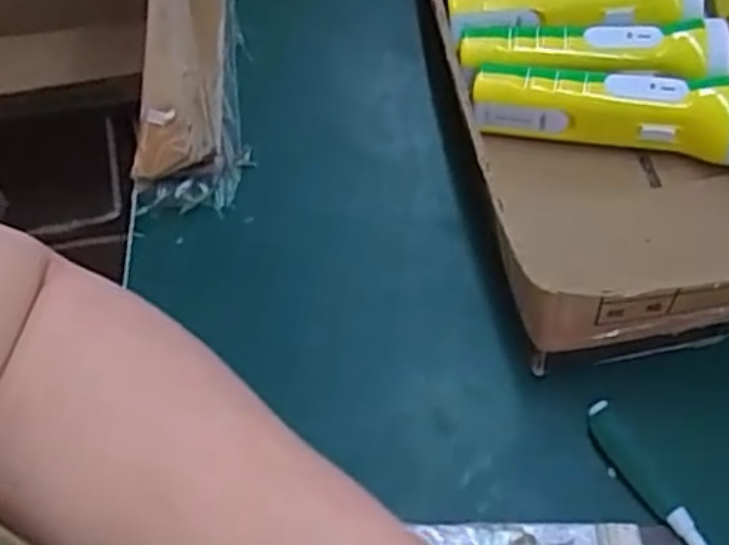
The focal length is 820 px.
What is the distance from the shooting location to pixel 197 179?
51.0 centimetres

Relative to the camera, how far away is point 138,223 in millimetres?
503

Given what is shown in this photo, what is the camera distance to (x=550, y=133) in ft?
1.608

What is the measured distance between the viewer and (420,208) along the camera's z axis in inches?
18.95

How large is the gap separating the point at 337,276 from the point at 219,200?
9.6cm

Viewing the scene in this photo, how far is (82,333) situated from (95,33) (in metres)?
1.105

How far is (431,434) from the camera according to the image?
0.411 meters

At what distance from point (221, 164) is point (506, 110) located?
177mm

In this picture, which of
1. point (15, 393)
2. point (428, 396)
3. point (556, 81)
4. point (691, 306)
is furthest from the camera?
point (556, 81)

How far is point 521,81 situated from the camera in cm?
47.8

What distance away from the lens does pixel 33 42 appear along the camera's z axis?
4.316 ft

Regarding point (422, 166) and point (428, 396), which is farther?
point (422, 166)

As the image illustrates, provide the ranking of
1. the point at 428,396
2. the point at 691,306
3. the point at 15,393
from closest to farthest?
1. the point at 15,393
2. the point at 691,306
3. the point at 428,396

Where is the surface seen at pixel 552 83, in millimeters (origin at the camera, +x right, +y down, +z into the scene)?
(111, -112, 471)

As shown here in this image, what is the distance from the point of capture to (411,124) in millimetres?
533

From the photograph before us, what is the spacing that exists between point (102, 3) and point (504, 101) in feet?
3.293

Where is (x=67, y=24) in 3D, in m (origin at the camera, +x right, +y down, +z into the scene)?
(-0.449, -0.382, 1.310)

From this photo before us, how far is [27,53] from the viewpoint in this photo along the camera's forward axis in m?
1.312

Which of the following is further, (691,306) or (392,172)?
(392,172)

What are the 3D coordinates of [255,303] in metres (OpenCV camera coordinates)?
(-0.059, 0.016, 0.475)

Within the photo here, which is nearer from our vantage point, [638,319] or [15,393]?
[15,393]

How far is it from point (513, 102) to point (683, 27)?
0.122 metres
